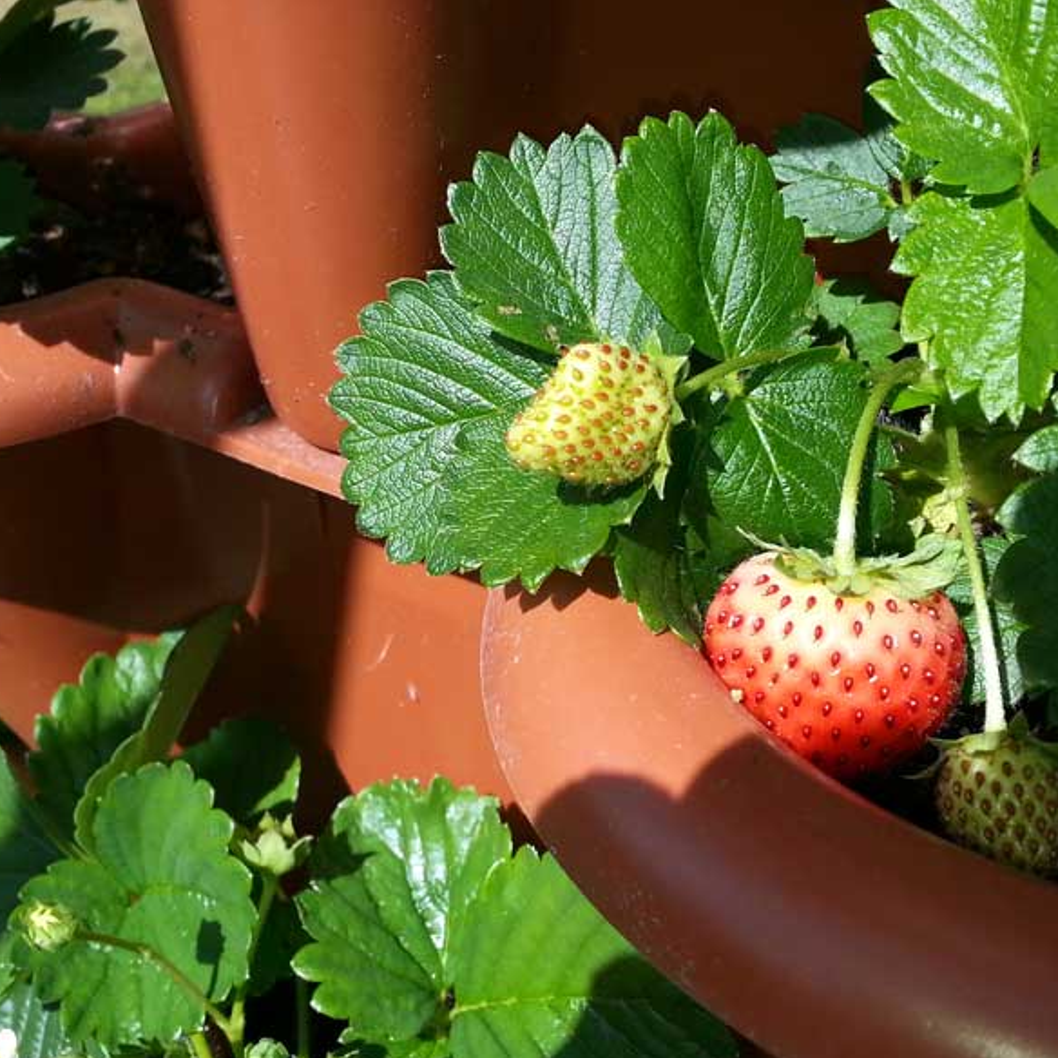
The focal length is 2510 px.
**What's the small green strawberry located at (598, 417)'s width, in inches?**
0.7 in

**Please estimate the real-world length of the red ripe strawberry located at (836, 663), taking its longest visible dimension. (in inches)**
1.2 in

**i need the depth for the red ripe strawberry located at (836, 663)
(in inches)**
11.2 in

